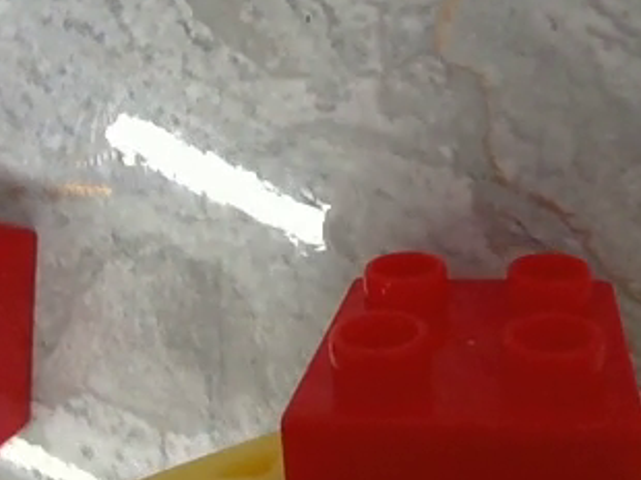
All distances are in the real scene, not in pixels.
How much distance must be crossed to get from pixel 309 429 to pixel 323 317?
0.135 ft

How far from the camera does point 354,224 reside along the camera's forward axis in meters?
0.105

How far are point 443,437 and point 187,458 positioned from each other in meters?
0.066

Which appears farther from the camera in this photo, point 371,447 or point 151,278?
point 151,278

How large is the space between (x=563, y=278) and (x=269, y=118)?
0.042 meters

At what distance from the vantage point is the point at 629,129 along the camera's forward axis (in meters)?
0.090

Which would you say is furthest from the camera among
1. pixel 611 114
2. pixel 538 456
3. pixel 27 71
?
pixel 27 71

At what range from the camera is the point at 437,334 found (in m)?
0.083

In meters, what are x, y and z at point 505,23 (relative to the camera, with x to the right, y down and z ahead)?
(0.021, -0.025, 0.091)

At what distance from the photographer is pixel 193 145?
0.354ft

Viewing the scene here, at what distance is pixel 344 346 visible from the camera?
0.238 feet

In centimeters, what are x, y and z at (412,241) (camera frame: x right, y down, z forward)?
(1.2, 0.0, 10.3)

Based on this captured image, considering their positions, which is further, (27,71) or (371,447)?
(27,71)

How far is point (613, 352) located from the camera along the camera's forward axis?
75 millimetres

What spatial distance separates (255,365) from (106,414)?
0.082ft

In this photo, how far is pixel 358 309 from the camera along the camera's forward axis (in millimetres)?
89

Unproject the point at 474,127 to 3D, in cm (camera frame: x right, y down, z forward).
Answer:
(1.9, -1.4, 9.6)

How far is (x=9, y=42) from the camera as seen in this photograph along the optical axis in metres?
0.111

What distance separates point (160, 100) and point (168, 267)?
2.3 cm

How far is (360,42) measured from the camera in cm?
9.7

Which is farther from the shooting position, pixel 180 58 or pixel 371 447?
pixel 180 58

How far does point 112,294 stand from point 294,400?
0.177ft

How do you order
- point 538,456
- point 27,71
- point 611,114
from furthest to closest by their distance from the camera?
point 27,71
point 611,114
point 538,456
